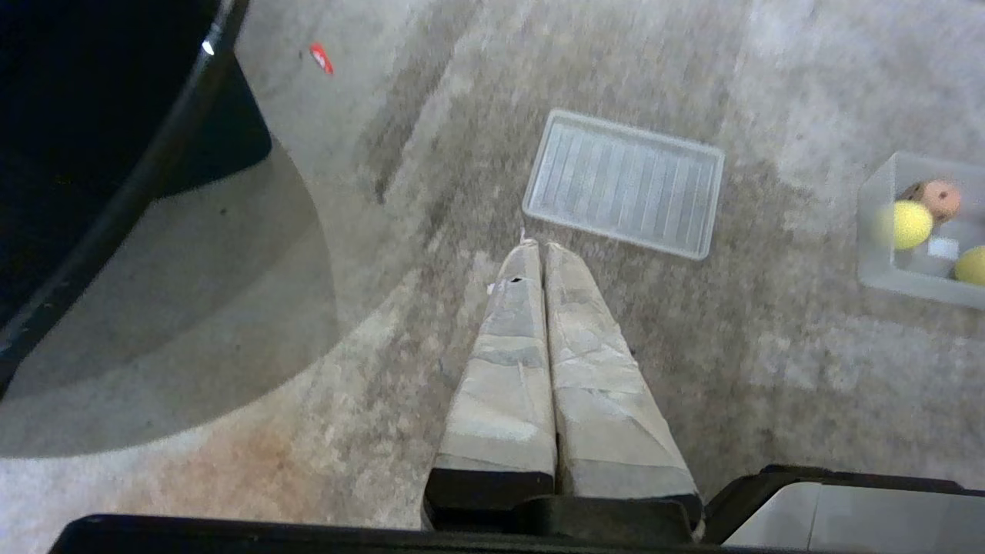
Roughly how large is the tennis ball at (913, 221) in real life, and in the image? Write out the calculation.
Real size: about 6.2 cm
Opposite edges: (913, 201), (913, 247)
Apparent size = 247 - 201 = 46 px
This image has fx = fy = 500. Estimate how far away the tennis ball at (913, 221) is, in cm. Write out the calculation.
Depth = focal length * real size / apparent size = 500 * 6.2 / 46 = 67.4 cm
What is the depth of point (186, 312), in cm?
68.6
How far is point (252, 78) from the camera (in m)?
0.796
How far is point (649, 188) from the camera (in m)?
0.732
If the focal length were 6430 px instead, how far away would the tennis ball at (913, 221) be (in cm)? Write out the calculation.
Depth = focal length * real size / apparent size = 6430 * 6.2 / 46 = 866.7 cm
